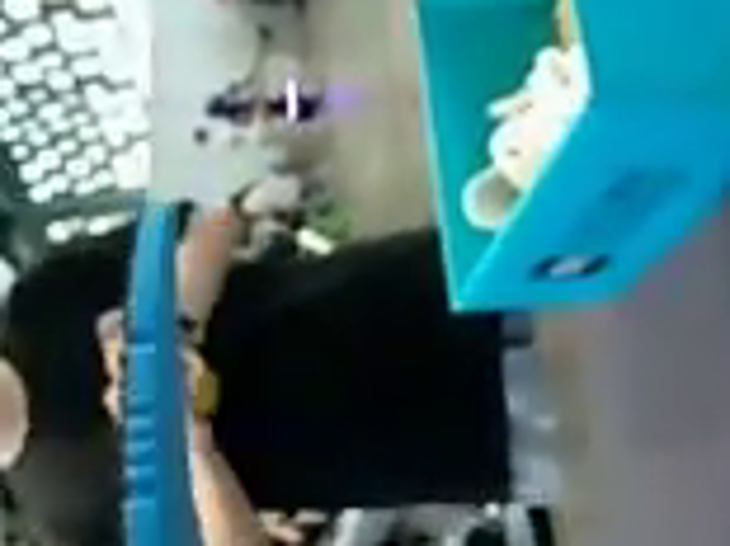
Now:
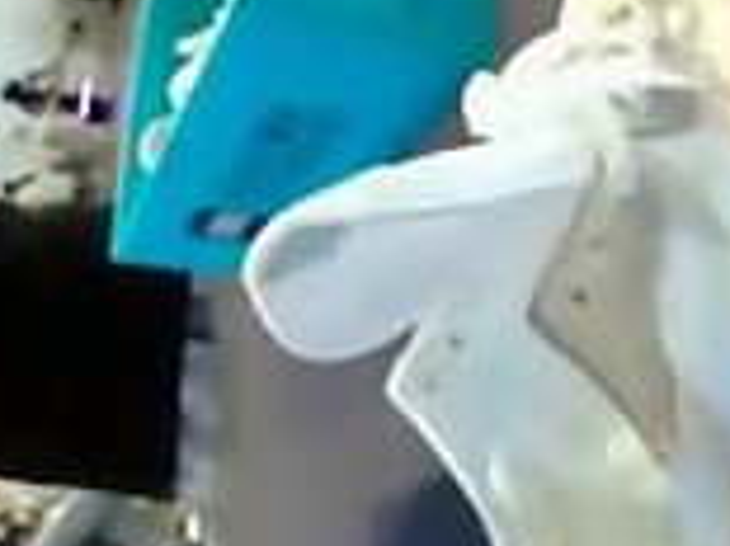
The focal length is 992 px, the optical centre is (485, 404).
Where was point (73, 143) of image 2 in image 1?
[290, 143]
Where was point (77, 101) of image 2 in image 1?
[284, 103]
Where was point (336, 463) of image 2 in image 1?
[711, 475]
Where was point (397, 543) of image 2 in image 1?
out of view
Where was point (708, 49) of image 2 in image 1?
out of view
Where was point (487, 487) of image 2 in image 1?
out of view
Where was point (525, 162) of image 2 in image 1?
out of view
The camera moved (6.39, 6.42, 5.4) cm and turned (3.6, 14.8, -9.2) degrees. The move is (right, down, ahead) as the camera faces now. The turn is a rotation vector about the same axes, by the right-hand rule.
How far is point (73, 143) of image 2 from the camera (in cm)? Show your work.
In image 1: (290, 143)
Lens distortion: too large to triangulate
Depth ≈ 645.1 cm
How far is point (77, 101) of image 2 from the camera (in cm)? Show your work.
In image 1: (284, 103)
Lens distortion: too large to triangulate
Depth ≈ 652.4 cm
